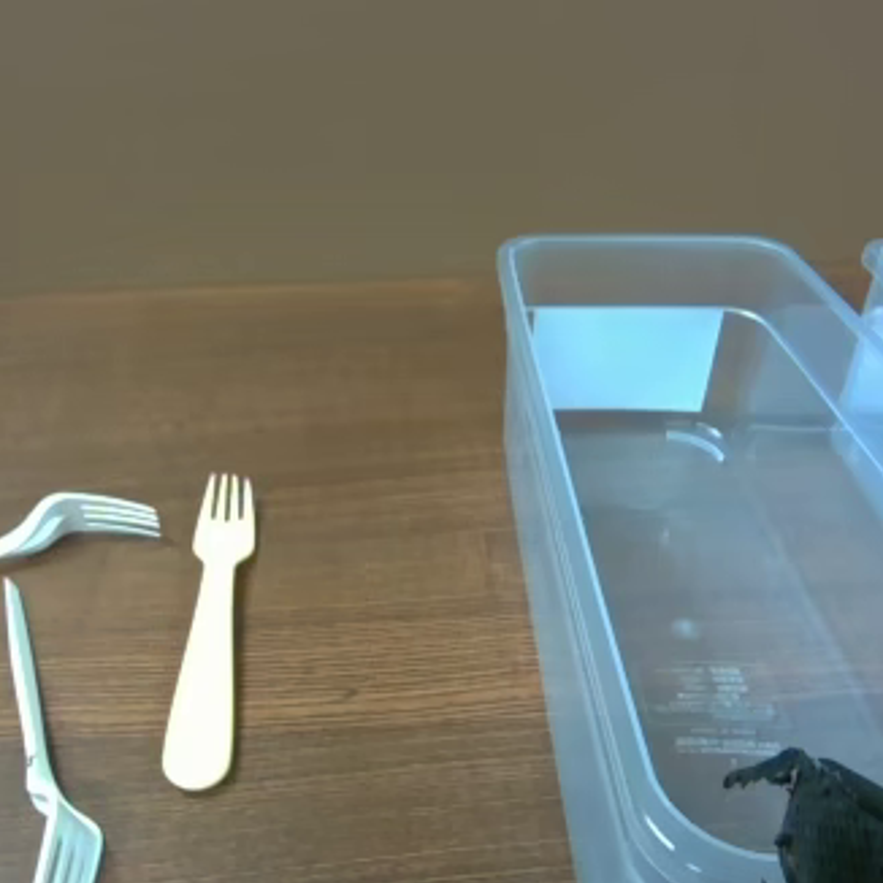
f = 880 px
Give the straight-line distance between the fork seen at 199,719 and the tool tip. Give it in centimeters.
22.4
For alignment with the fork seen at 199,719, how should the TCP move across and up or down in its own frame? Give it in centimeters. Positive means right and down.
-5.9, 13.5
